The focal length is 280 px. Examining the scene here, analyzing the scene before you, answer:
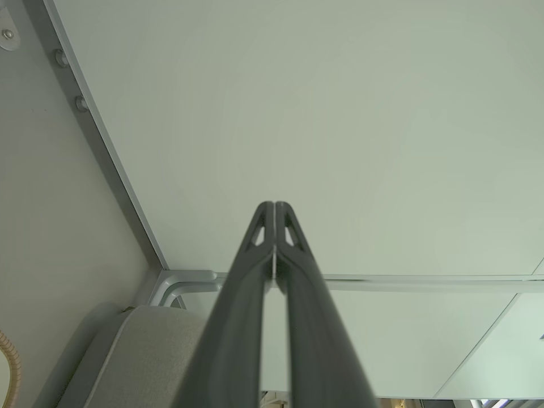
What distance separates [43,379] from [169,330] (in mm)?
255

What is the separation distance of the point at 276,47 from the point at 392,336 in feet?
3.512

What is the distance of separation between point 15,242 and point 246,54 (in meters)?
0.544

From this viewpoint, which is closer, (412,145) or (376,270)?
(412,145)

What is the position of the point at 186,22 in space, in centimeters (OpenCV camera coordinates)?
(-14.9, -31.9, 46.4)

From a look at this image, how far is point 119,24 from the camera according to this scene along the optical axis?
1.545ft

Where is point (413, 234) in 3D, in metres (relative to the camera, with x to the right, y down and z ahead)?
(0.375, 0.081, 0.734)

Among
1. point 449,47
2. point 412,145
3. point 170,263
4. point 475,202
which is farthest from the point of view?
point 170,263

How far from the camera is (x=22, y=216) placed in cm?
49.0

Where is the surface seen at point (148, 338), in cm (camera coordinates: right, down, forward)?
(-27.3, 29.8, 60.8)

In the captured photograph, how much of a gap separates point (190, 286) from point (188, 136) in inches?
20.99

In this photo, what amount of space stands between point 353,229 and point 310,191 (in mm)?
171

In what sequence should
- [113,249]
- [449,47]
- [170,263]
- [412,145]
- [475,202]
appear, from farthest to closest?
1. [170,263]
2. [113,249]
3. [475,202]
4. [412,145]
5. [449,47]

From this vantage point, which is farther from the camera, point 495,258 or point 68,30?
point 495,258

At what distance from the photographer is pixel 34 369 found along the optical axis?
50.5cm

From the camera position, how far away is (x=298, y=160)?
0.620m

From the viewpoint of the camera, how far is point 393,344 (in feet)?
3.601

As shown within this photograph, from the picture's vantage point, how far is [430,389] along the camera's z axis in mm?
1337

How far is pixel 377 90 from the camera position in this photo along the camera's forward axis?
0.513 m

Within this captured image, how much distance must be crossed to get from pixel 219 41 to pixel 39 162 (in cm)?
42.6

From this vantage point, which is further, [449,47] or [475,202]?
[475,202]

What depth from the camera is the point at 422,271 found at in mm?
827

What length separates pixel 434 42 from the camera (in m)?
0.454
